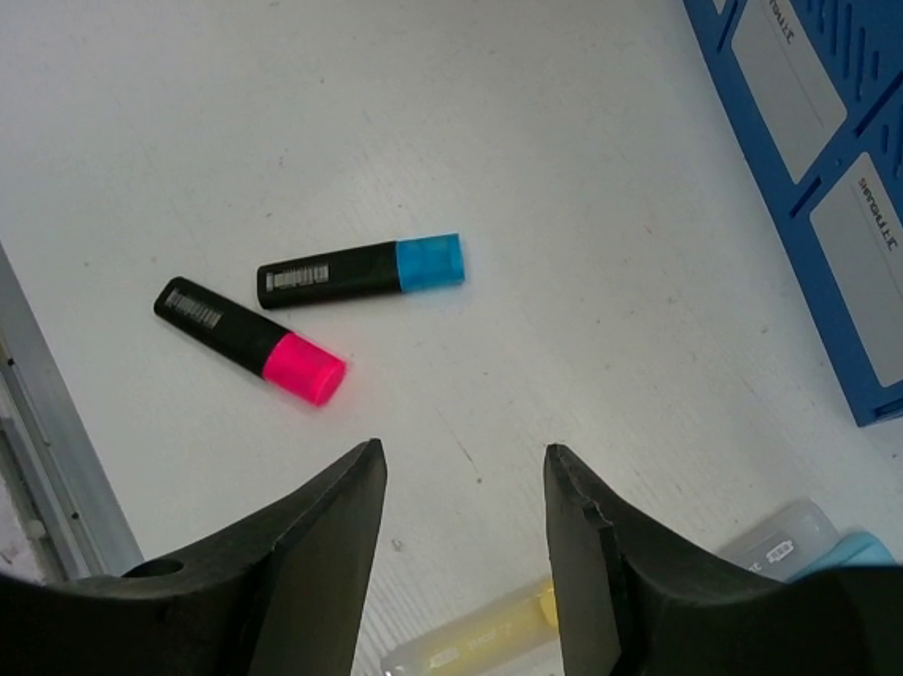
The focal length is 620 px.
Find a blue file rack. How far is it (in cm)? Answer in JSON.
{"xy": [870, 207], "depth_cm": 24.6}
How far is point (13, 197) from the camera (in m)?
0.35
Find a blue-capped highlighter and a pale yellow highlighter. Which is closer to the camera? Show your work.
Blue-capped highlighter: at (362, 268), depth ~ 30.9 cm
Pale yellow highlighter: at (465, 648), depth ~ 26.6 cm
Comparison: 26.6 < 30.9
Closer: pale yellow highlighter
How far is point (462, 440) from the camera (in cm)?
30.0
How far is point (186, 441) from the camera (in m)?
0.31
